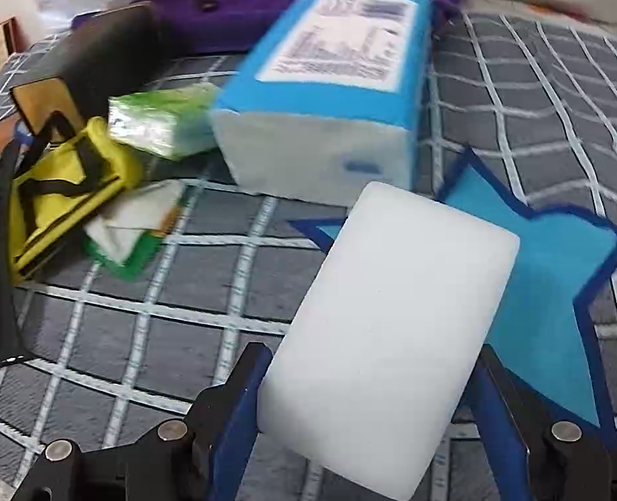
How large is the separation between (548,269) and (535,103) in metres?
0.140

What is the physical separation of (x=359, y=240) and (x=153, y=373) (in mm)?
108

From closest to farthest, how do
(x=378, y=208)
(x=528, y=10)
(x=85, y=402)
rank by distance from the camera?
(x=378, y=208), (x=85, y=402), (x=528, y=10)

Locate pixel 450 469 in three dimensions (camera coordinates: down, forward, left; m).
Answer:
(0.076, 0.119, -0.046)

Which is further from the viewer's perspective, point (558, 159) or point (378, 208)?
point (558, 159)

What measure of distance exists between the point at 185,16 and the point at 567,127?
1.003 ft

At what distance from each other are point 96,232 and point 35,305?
0.057 meters

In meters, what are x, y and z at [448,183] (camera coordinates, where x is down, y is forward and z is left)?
(-0.035, 0.199, -0.072)

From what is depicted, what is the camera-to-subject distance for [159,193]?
8.09 inches

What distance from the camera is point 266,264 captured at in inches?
7.07

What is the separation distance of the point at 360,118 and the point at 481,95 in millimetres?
139

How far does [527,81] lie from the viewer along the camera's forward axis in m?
0.247

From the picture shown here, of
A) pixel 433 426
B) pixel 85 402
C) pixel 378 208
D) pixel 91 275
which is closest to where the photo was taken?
pixel 433 426

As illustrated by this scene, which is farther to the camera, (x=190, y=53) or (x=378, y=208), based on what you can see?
(x=190, y=53)

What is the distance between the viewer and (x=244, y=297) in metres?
0.172

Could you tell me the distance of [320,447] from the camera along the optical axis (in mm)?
97

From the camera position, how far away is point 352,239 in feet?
0.376

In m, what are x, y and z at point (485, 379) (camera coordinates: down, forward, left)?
(0.033, 0.093, -0.044)

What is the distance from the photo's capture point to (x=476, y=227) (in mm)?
109

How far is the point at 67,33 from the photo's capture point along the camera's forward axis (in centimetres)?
44.3

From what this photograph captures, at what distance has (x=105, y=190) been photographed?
195 mm

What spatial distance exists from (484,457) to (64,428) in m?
0.173

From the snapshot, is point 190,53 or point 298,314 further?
point 190,53
